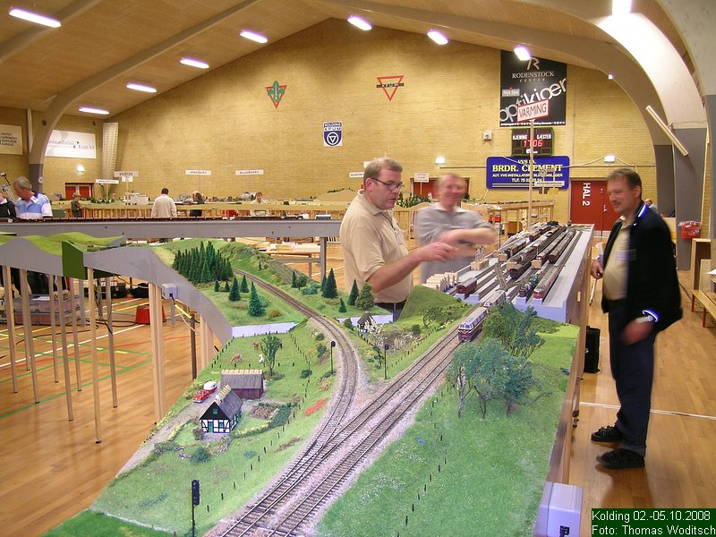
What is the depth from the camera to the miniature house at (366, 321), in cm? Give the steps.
Opposite edges: (366, 311), (366, 333)
Real size across the line of sight ≈ 5.5 cm
Size in pixels = 333 - 311 = 22 px
Focal length ≈ 580 px
Distance from the camera = focal length * real size / size in pixels = 580 * 5.5 / 22 = 145.0 cm
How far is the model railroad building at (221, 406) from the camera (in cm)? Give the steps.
Opposite edges: (234, 392), (205, 433)
Real size across the line of sight ≈ 8.5 cm
Size in pixels = sqrt((234 - 205)^2 + (433 - 392)^2) = 50 px
Distance from the camera = focal length * real size / size in pixels = 580 * 8.5 / 50 = 98.6 cm
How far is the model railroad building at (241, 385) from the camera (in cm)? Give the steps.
Opposite edges: (220, 383), (264, 383)
Real size across the line of sight ≈ 7.5 cm
Size in pixels = 264 - 220 = 44 px
Distance from the camera = focal length * real size / size in pixels = 580 * 7.5 / 44 = 98.9 cm
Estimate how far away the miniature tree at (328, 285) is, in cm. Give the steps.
Opposite edges: (330, 268), (334, 299)
Real size across the line of sight ≈ 10.1 cm
Size in pixels = sqrt((334 - 330)^2 + (299 - 268)^2) = 31 px
Distance from the camera = focal length * real size / size in pixels = 580 * 10.1 / 31 = 189.0 cm
